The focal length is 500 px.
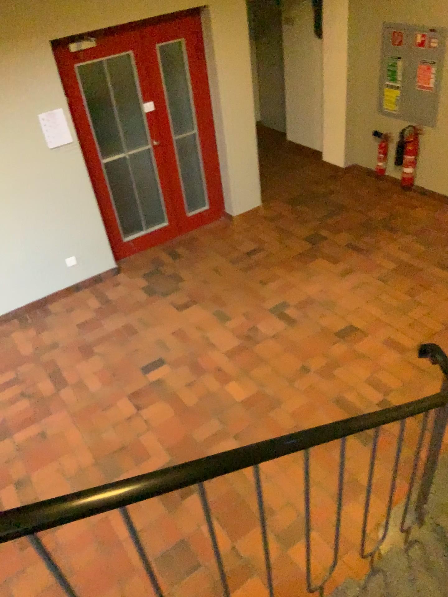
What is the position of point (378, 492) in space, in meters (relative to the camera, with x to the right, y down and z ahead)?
(0.87, 1.12, 2.80)

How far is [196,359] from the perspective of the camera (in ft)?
13.2

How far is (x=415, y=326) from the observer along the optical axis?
13.2 feet

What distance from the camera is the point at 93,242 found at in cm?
494

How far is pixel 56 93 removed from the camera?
13.4ft

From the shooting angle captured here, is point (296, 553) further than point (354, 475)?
No

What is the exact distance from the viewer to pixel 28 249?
4559 mm

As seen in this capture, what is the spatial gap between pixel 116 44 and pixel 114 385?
2.96 meters

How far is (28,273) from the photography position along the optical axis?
15.3 ft

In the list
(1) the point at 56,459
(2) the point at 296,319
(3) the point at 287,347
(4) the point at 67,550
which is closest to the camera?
(4) the point at 67,550

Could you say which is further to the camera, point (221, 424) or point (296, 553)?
point (221, 424)

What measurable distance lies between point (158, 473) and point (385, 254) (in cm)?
434

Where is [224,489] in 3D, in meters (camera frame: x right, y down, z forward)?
(0.01, 1.21, 3.06)

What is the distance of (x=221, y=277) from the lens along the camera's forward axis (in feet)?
16.2

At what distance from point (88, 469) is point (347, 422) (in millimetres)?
2421

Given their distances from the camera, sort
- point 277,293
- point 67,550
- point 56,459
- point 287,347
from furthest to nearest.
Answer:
point 277,293 → point 287,347 → point 56,459 → point 67,550

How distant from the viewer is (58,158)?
4.34 metres

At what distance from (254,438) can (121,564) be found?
44.0 inches

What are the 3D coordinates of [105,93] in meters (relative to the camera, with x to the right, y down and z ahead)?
(-1.10, -1.85, 4.64)

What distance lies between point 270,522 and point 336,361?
137 centimetres

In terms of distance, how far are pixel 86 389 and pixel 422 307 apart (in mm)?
2833

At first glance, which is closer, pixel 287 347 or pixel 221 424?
pixel 221 424

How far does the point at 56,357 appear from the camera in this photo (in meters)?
4.23
